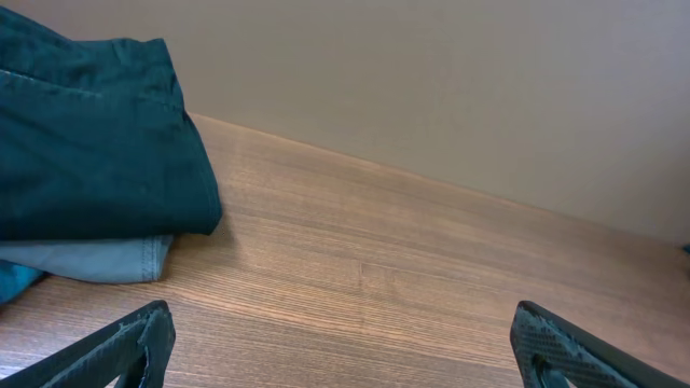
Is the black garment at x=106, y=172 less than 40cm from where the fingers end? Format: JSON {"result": true}
